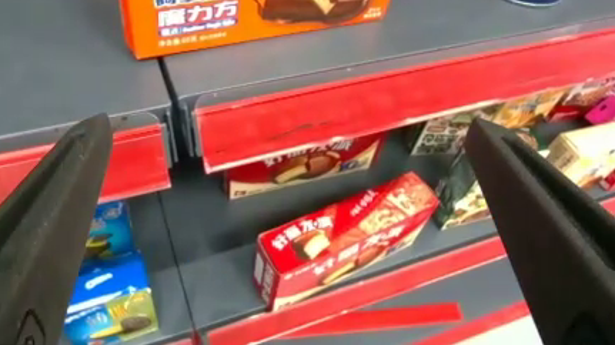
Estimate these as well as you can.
> Which is closer to where the photo was taken from, point column 109, row 211 or point column 126, row 71?
point column 126, row 71
> Which is closer to where the photo was taken from, point column 575, row 213 or point column 129, row 298?
point column 575, row 213
> Which is closer to where the photo was taken from, point column 317, row 263 or point column 261, row 190?
point column 317, row 263
> What's the distance to point column 308, row 261 from the camera position? [mm] No need to be exact.
483
> Quick check: how far is point column 317, row 263 from point column 129, row 298? [mm] No need to be exact.
188
> Measure how far point column 308, row 261 and point column 126, row 71 are from each other. [mm] No need to be exact.
303
